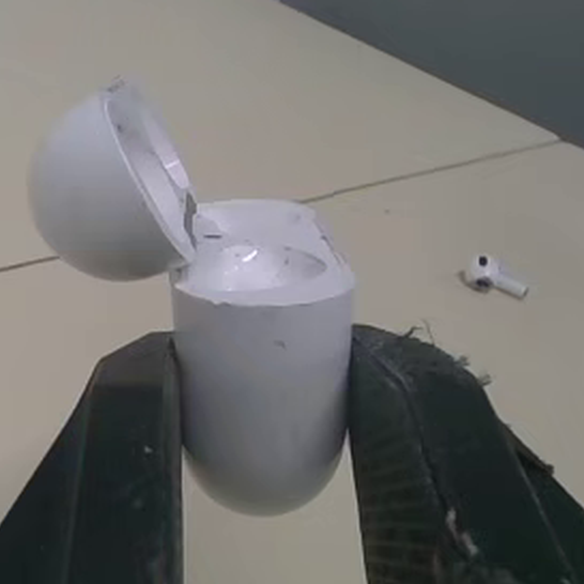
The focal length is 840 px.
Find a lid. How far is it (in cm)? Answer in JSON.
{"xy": [114, 204], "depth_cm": 9.2}
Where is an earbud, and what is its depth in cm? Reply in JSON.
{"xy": [484, 277], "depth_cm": 37.9}
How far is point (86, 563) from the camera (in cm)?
6.2
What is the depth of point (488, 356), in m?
0.334
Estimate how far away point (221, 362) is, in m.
0.086
